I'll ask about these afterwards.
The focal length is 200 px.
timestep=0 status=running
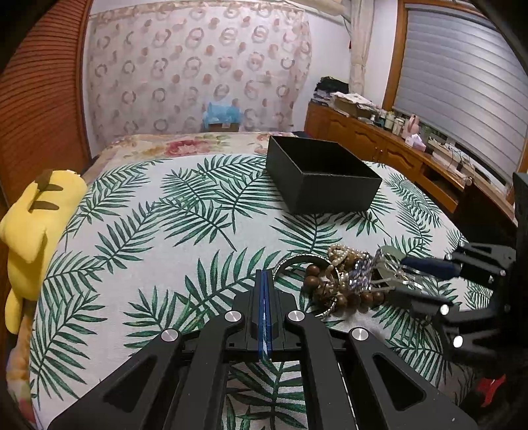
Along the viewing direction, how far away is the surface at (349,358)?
2.4 inches.
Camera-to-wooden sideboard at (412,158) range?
41.3 inches.
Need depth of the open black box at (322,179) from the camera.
8.3 inches.
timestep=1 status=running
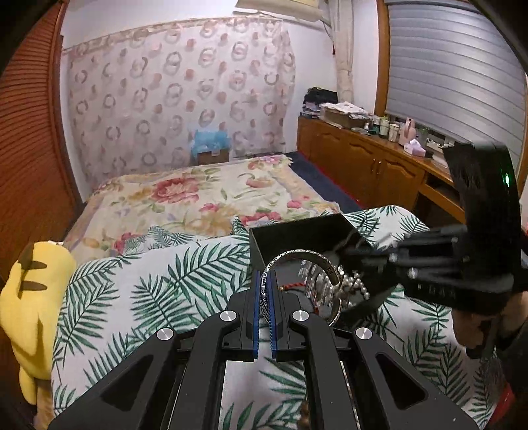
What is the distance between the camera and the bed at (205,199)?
37.1 inches.
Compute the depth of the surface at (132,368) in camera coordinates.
1.7 inches.
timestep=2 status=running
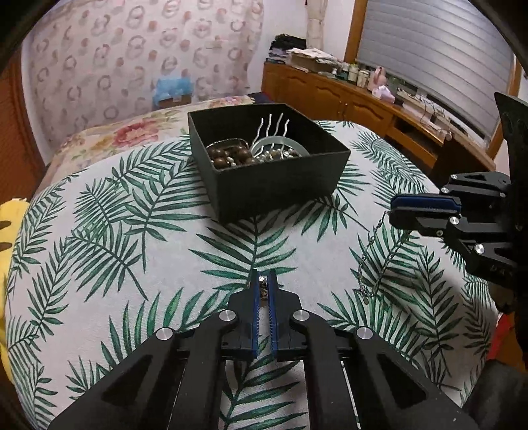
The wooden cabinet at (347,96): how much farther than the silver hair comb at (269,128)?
35.5 inches.
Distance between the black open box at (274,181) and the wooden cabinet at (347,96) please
56.8 inches.
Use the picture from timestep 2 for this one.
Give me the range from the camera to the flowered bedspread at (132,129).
33.4 inches.
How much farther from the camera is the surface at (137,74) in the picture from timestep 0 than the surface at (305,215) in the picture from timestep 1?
15.4 inches.
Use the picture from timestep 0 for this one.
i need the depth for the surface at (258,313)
3.3 inches.
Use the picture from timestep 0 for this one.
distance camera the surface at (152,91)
55.1 inches.
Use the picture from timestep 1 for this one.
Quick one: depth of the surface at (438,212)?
44.1 inches.
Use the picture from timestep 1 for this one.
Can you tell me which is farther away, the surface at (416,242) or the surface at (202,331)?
The surface at (416,242).
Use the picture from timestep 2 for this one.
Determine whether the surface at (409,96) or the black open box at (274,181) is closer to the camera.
The black open box at (274,181).
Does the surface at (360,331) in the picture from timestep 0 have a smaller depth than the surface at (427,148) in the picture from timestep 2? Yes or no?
Yes.
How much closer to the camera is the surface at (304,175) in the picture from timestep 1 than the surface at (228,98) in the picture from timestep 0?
21.9 inches.
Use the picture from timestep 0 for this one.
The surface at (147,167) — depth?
11.3 inches.
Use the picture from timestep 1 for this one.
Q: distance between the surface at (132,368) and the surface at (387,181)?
60.1 inches.
